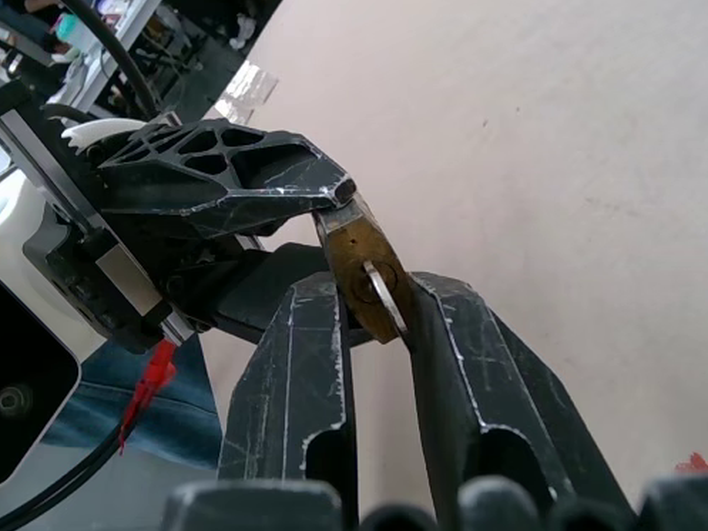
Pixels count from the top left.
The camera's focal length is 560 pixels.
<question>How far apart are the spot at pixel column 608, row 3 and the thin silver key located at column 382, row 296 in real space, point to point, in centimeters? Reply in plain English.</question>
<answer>It comes to 22.9 cm.</answer>
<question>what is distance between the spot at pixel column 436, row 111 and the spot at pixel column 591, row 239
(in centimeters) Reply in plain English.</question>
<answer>Best guess: 13.3 cm.</answer>
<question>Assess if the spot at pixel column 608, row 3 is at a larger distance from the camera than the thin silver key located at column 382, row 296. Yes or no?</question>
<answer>yes</answer>
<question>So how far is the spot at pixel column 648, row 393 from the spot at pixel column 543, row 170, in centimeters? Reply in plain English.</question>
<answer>It's about 10.1 cm.</answer>
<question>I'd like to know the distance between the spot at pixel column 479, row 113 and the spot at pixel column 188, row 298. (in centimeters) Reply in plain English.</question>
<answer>My estimate is 19.2 cm.</answer>
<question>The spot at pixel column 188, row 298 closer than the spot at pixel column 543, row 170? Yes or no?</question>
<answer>yes</answer>
